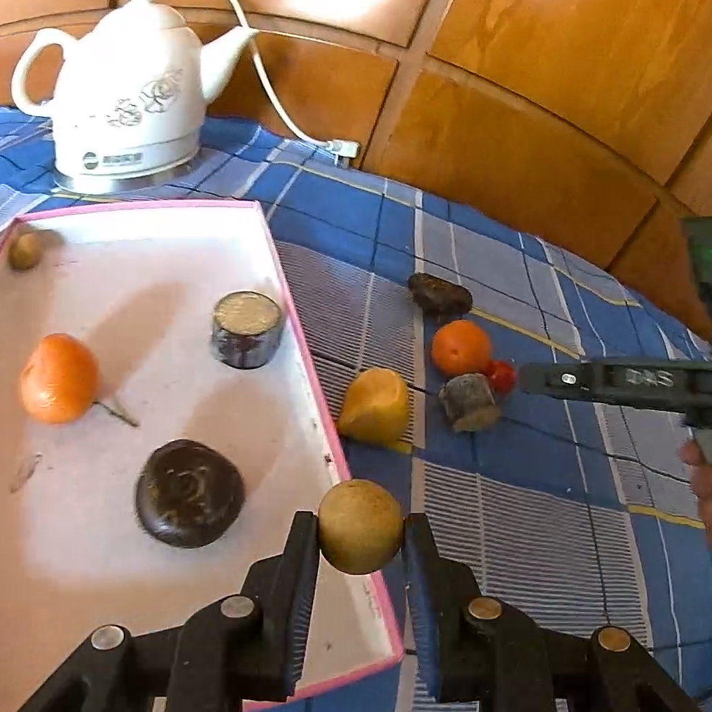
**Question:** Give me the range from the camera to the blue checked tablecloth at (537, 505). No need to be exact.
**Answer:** 10 inches.

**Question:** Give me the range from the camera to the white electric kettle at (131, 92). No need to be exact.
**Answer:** 9 inches.

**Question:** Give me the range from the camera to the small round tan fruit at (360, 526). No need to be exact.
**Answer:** 4 inches.

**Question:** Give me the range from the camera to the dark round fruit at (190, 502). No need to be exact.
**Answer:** 6 inches.

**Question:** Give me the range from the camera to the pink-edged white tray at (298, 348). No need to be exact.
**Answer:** 9 inches.

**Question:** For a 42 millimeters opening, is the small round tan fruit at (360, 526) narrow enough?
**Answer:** Yes.

